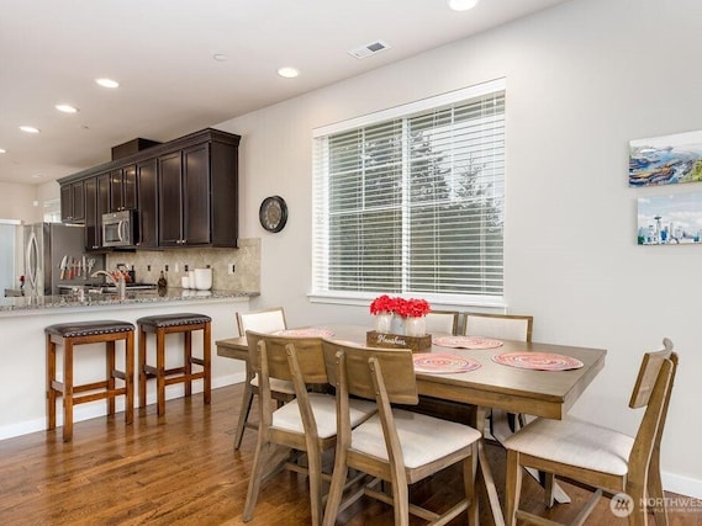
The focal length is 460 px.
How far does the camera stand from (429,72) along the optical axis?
11.2 ft

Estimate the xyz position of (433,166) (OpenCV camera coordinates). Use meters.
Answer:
(0.62, -0.73, 3.46)

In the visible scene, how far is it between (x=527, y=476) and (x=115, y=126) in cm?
523

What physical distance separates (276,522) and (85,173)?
5841 mm

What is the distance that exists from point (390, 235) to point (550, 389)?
2.22 meters

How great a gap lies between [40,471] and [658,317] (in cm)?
358

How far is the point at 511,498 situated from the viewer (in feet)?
6.06

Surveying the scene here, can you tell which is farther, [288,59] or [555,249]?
[288,59]

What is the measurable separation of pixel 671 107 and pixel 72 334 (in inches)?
152

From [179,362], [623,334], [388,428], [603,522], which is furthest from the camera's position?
[179,362]

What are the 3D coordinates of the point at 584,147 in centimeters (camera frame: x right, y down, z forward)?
(138, -69, 275)

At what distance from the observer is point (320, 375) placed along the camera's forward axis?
2.04 meters

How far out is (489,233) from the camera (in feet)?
10.4

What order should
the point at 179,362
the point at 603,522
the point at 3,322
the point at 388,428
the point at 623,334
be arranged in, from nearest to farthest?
the point at 388,428
the point at 603,522
the point at 623,334
the point at 3,322
the point at 179,362

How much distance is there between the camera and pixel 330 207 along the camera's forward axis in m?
4.14

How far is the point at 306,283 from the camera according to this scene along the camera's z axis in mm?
4216

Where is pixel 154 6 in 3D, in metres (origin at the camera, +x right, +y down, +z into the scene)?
(-1.20, -1.56, 2.75)

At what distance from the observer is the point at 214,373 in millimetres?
4370

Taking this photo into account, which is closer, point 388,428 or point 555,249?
point 388,428

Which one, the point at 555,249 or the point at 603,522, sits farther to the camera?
the point at 555,249

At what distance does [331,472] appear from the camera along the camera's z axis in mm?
2578

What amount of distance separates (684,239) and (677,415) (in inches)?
36.5

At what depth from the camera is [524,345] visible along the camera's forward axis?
8.21 feet
